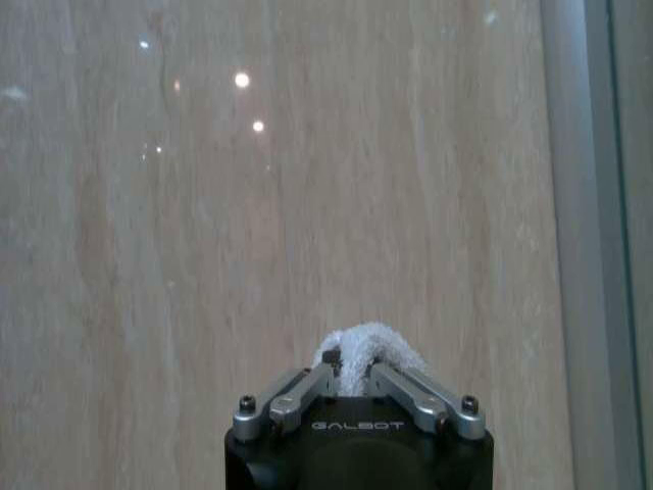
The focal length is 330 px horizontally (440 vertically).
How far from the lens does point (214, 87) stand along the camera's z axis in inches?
9.67

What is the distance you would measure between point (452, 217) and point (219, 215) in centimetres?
17.7

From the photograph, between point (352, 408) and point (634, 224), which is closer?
point (352, 408)

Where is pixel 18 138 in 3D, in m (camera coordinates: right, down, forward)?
(-0.216, -0.059, 0.229)

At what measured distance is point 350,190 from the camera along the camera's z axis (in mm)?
252

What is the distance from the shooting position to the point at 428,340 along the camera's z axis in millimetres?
256

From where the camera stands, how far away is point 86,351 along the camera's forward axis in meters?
0.234

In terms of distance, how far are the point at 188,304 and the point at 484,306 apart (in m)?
0.225

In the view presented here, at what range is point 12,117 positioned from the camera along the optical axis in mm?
228

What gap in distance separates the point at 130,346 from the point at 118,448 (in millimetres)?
55

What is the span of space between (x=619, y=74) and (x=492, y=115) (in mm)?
90

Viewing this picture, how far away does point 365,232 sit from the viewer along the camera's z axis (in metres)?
0.253

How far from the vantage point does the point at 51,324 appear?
0.230 m

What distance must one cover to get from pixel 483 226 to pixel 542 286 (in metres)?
0.061

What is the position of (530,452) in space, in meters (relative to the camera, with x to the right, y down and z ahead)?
(0.159, 0.120, 0.264)

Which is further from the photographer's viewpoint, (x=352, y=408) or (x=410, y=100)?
(x=410, y=100)

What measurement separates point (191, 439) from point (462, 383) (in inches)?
8.13

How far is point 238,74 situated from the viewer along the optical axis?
248mm

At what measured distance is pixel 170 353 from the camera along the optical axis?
0.786 feet

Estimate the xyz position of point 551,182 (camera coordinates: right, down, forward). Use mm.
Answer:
(176, -42, 263)
